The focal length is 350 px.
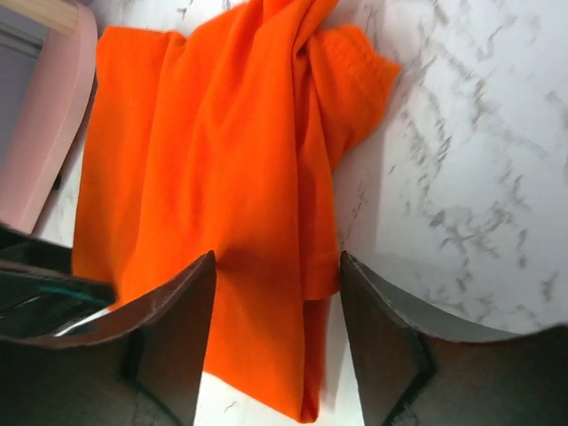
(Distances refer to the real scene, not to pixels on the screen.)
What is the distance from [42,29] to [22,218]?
1.130 ft

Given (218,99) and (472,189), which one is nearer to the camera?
(472,189)

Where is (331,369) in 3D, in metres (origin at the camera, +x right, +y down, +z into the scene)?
(0.022, 0.070, 0.155)

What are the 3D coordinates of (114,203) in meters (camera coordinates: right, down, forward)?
(-0.111, -0.007, 0.229)

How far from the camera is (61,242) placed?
1.323ft

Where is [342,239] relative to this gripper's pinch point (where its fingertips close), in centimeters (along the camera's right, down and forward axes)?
(2.9, -0.9, 1.0)

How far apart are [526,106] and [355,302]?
8.9 centimetres

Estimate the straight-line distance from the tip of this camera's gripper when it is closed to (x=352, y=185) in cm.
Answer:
4.9

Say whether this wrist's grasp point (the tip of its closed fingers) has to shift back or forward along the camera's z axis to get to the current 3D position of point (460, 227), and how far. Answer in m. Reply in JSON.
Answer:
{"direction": "back", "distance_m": 0.022}

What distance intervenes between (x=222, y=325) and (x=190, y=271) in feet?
0.153

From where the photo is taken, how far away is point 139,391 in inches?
2.72

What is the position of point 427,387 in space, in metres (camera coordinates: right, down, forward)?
(0.026, 0.031, 0.061)

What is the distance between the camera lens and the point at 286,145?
13.4 cm

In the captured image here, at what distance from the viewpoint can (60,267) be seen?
27.2cm

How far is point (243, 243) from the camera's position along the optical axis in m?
0.146

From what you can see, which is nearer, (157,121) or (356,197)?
(356,197)

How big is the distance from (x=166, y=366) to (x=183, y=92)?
0.157 meters

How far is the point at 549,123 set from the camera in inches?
4.45

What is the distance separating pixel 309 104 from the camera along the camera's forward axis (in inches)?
5.38

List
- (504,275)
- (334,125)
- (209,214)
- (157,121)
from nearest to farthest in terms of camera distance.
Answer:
(504,275) → (334,125) → (209,214) → (157,121)

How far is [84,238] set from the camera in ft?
0.801

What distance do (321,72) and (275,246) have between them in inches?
2.79

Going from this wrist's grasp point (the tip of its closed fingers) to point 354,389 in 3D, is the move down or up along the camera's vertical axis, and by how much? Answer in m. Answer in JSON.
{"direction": "down", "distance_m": 0.054}

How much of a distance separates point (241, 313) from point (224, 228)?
38 millimetres

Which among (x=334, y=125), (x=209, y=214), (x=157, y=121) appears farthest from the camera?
(x=157, y=121)

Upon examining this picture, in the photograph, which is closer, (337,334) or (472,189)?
(472,189)

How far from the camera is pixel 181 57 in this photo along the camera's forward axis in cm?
20.9
